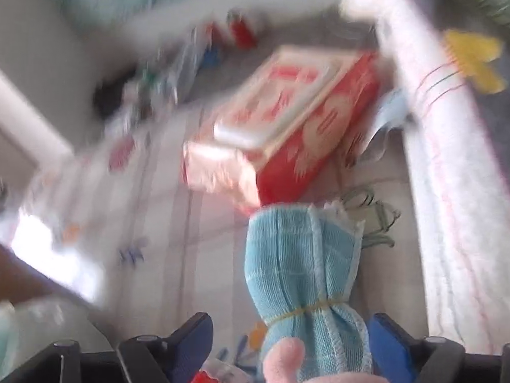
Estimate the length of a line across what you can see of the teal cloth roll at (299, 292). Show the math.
Actual span: about 6.7 cm
Edges: (251, 295), (351, 289)
Span in the image = sqrt((351 - 251)^2 + (295 - 289)^2) = 100 px
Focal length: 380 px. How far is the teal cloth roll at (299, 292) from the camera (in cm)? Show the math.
Distance = focal length * actual span / span in the image = 380 * 6.7 / 100 = 25.5 cm
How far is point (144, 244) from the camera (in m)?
0.342
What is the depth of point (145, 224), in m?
0.358
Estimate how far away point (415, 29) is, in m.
0.255
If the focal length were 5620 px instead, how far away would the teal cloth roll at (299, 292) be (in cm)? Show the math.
Distance = focal length * actual span / span in the image = 5620 * 6.7 / 100 = 376.5 cm
